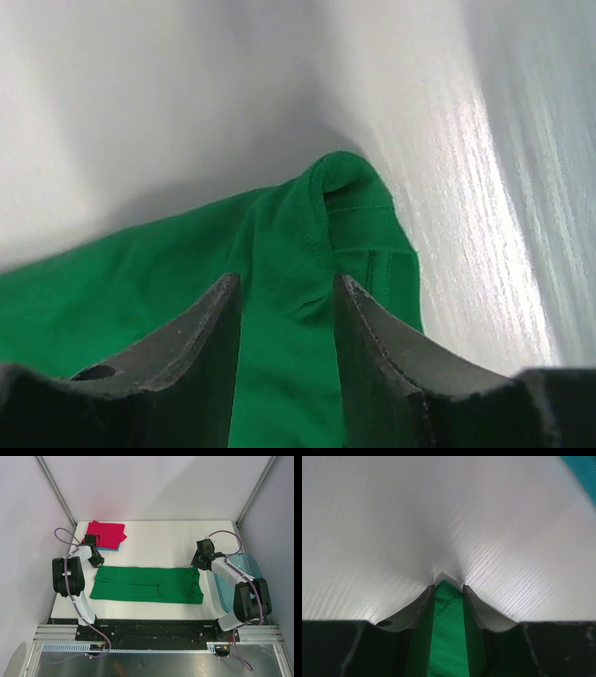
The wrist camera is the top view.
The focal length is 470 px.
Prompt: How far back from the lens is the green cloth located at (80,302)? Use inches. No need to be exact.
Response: about 10 inches

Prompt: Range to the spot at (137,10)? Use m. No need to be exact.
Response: about 0.22 meters

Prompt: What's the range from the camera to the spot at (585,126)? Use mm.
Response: about 195 millimeters

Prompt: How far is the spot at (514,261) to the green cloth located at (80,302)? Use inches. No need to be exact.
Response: about 9 inches

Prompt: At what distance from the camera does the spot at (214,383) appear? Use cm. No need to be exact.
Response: about 10 centimeters

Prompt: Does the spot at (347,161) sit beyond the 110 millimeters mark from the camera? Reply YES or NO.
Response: YES

